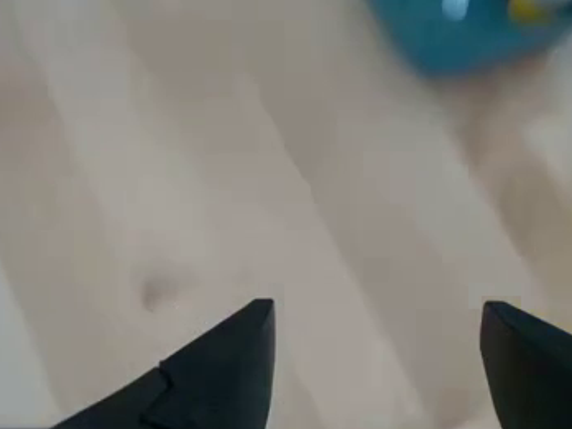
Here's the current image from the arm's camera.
[request] Which one's further back, the spot at (2, 280) or the spot at (479, 230)?
[reply] I think the spot at (479, 230).
[request] what depth is the spot at (59, 352) at
Give it in centimeters.
[reply] Estimated at 23.4 centimeters.
[request] So is the spot at (17, 165) further from the camera than 20 centimeters, would you say? True or false?
[reply] true
[request] More than 50 centimeters between the camera and the spot at (554, 311)? True or false?
[reply] false
[request] Looking at this photo, what's the depth of the spot at (469, 181)? Give it in centimeters.
[reply] It's about 29.4 centimeters away.
[request] From the camera, how far is the spot at (387, 324)? Give it in centimeters.
[reply] 25.8 centimeters, roughly.
